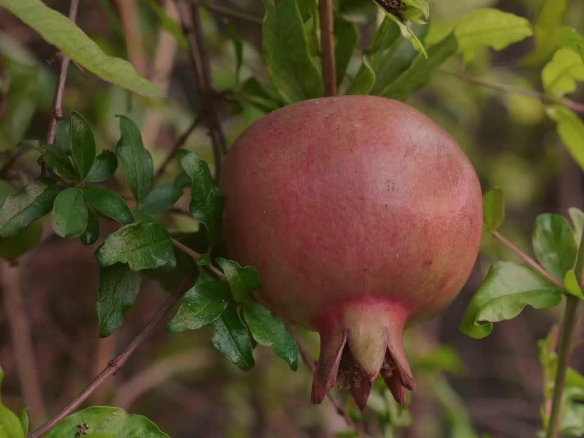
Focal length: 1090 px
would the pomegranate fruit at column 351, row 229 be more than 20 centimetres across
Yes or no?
No.

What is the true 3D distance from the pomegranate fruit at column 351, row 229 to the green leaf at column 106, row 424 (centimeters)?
Roughly 10.0 centimetres.

